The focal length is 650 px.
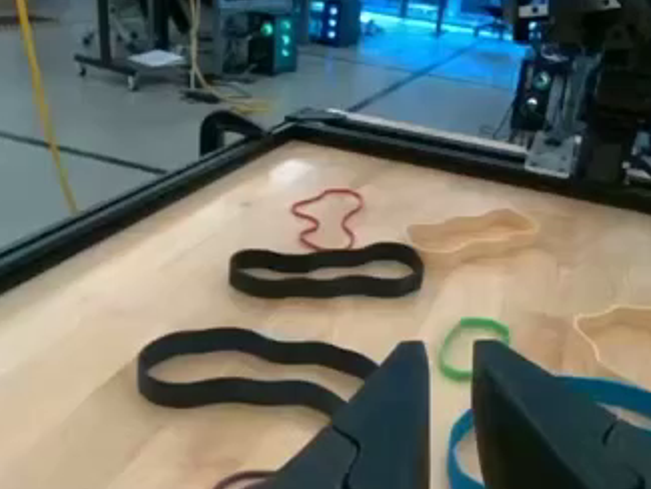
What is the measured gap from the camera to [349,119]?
0.84 meters

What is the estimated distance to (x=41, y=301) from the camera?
0.42 meters

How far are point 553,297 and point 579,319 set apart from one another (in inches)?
1.76

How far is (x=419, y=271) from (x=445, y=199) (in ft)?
0.64

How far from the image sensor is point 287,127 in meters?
0.78

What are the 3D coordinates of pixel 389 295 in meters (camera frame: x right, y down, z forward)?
(0.047, 0.036, 0.461)

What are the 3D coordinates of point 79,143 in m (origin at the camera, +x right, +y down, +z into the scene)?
(-1.198, -0.497, 3.302)

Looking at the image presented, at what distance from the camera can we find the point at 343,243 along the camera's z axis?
1.760 feet

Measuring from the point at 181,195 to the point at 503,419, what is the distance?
53.7 cm

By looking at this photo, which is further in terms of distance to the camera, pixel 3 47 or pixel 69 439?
pixel 3 47

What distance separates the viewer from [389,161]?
2.447 ft

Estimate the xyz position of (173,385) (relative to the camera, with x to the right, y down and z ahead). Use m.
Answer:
(-0.077, 0.073, 0.341)

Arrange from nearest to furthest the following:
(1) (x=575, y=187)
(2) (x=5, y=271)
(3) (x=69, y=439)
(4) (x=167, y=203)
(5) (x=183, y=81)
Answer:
(3) (x=69, y=439)
(2) (x=5, y=271)
(4) (x=167, y=203)
(1) (x=575, y=187)
(5) (x=183, y=81)

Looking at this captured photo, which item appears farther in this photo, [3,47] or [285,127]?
[3,47]

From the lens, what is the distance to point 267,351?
38.2 centimetres

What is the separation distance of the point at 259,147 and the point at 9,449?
0.46 meters

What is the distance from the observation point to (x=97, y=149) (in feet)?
10.71

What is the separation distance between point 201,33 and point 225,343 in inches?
187.11

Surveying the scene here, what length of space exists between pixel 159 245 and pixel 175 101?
12.707ft

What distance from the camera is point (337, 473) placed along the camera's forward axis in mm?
63

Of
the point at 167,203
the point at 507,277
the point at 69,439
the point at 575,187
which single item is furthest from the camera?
the point at 575,187

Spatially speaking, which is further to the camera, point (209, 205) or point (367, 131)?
point (367, 131)

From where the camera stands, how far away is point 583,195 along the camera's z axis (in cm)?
69.1
